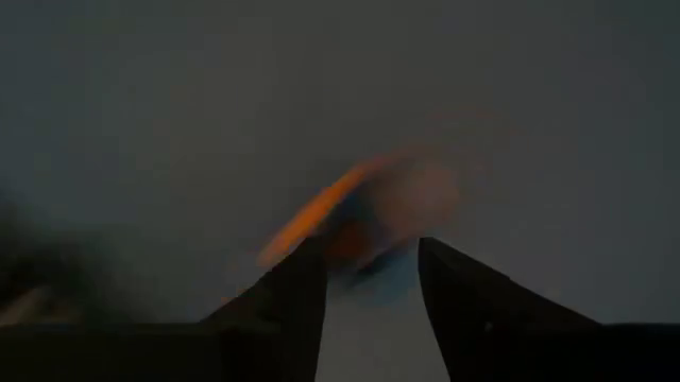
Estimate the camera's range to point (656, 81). 0.148 meters
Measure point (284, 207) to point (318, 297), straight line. 0.078 meters
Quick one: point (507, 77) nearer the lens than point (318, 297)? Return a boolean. false
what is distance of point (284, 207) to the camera 0.163 meters
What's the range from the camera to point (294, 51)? 0.149 meters
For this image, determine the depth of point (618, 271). 0.165 meters
